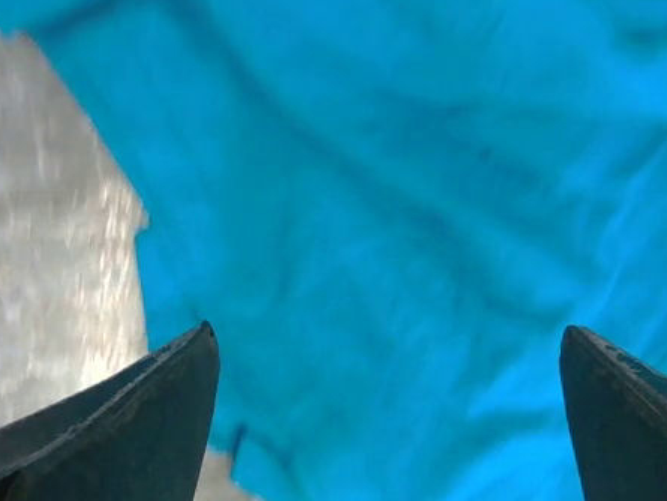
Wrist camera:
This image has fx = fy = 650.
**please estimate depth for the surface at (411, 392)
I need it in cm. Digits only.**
29.4

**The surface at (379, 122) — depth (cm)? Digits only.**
26.9

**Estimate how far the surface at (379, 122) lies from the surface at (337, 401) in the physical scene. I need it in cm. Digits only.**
12.2

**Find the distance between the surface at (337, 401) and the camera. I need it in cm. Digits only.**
28.5

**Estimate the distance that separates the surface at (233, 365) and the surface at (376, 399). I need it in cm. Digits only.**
6.5

